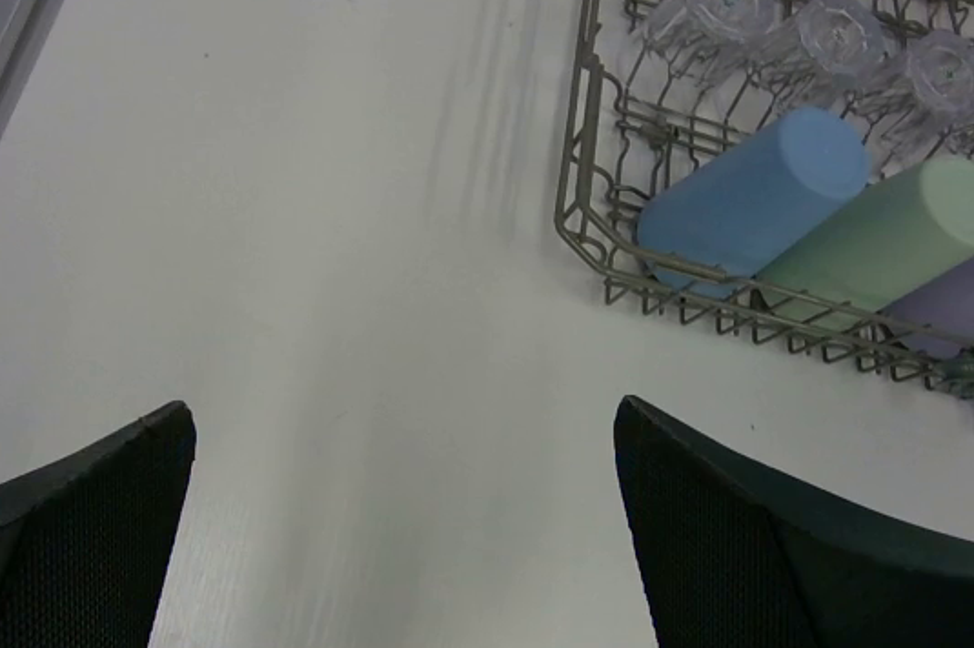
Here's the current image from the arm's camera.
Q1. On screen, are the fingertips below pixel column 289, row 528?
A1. No

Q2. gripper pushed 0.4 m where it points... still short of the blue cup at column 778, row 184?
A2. No

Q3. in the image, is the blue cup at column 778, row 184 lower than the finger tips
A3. No

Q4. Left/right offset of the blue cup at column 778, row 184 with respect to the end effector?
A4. Right by 8.3 in

